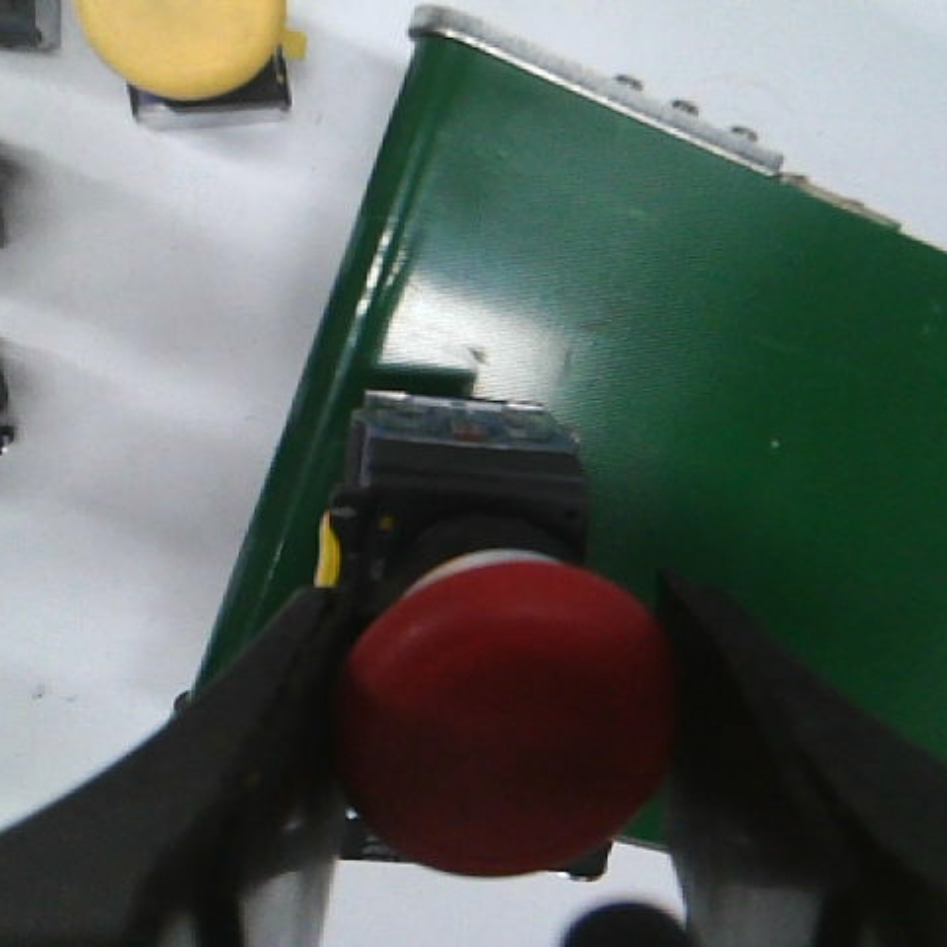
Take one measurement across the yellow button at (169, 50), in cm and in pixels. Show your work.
True size ≈ 3.1 cm
Edges: (95, 50), (273, 50)
Size in the image = 273 − 95 = 178 px
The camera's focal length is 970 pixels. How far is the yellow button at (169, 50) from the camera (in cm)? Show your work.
Distance = focal length × true size / size in the image = 970 × 3.1 / 178 = 16.9 cm
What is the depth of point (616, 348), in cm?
20.9
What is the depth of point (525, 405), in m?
0.181
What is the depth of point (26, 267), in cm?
24.6
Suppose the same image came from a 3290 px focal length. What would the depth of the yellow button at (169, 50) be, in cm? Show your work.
Distance = focal length × true size / size in the image = 3290 × 3.1 / 178 = 57.3 cm
